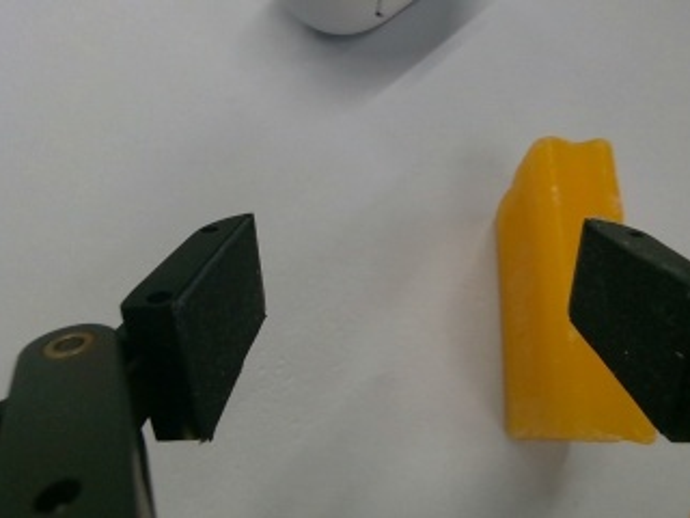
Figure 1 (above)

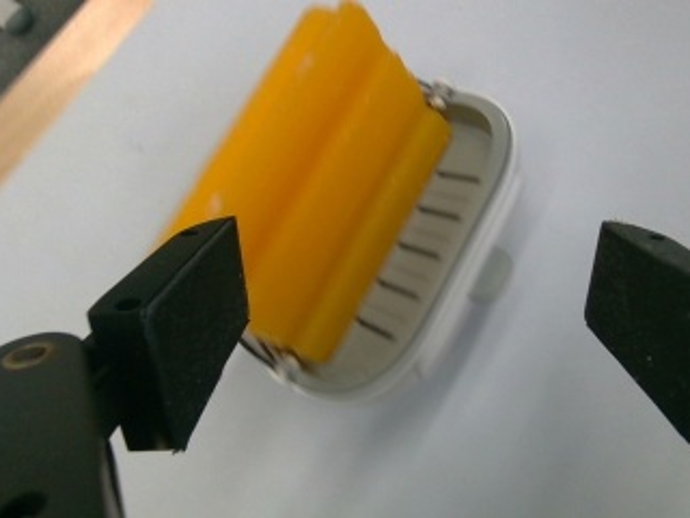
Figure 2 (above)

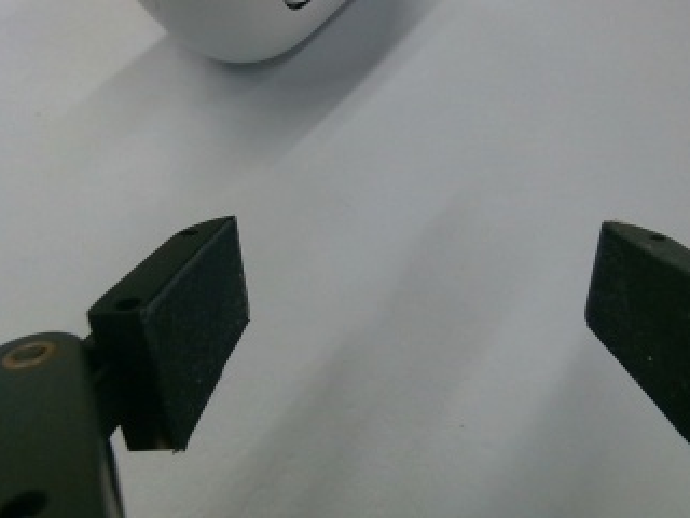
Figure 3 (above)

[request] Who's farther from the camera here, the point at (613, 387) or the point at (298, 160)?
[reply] the point at (298, 160)
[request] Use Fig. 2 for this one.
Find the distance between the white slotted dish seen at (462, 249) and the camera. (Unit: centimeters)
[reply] roughly 17.4 centimetres
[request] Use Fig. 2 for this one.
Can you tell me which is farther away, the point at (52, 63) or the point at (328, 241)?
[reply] the point at (52, 63)
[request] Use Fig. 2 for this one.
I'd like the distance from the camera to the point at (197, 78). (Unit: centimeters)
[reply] roughly 26.5 centimetres
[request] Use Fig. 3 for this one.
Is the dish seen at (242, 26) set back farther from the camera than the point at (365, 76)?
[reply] no
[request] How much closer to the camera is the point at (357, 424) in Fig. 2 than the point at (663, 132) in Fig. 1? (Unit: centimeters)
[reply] 4.1 centimetres
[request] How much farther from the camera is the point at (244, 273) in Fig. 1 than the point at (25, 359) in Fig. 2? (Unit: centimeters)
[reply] 2.5 centimetres
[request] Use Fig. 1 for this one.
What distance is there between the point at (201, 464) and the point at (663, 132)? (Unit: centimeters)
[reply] roughly 28.6 centimetres
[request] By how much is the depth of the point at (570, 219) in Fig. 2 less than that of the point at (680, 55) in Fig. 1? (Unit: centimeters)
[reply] 5.6 centimetres
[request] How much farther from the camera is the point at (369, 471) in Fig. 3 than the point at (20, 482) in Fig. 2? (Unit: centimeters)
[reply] 9.3 centimetres
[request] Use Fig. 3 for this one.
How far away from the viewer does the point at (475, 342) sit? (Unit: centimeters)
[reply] roughly 15.7 centimetres
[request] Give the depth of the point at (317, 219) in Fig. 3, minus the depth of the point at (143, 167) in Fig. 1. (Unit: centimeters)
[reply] -6.5 centimetres
